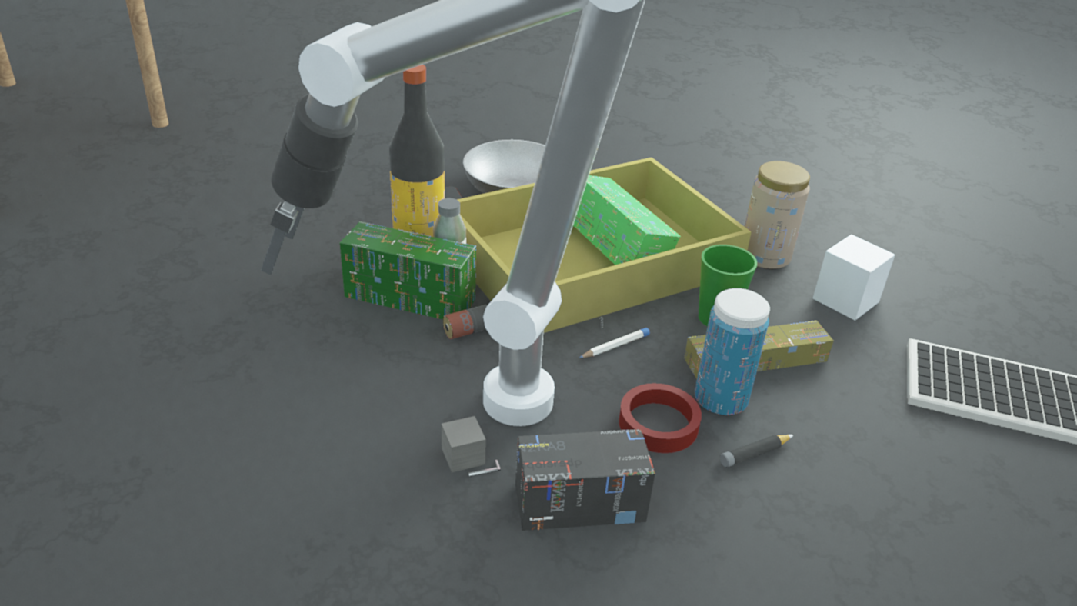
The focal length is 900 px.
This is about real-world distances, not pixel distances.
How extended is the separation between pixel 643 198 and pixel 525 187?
0.244 metres

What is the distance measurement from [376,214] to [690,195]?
0.505 metres

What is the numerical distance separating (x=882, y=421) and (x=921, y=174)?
0.739 metres

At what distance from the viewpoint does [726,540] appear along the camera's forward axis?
962 mm

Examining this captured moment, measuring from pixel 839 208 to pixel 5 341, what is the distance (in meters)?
1.289

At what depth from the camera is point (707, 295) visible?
1.236 m

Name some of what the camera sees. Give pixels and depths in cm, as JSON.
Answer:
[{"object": "cup", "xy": [721, 280], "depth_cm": 120.5}, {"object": "box", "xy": [621, 223], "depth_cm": 132.7}]

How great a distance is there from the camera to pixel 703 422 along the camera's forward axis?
1108 millimetres

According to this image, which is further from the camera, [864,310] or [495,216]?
[495,216]

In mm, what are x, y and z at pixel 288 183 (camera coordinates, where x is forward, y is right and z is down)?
(1020, -283, -135)

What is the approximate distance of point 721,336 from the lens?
1052 millimetres

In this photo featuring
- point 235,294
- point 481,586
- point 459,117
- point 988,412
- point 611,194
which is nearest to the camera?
point 481,586

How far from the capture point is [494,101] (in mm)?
1850

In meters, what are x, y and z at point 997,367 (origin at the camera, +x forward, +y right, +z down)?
(1.198, 0.609, 0.086)

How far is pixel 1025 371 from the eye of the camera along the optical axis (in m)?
1.195

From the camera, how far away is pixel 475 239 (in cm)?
128.2

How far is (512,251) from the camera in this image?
4.571 ft

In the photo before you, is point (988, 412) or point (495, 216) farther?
point (495, 216)
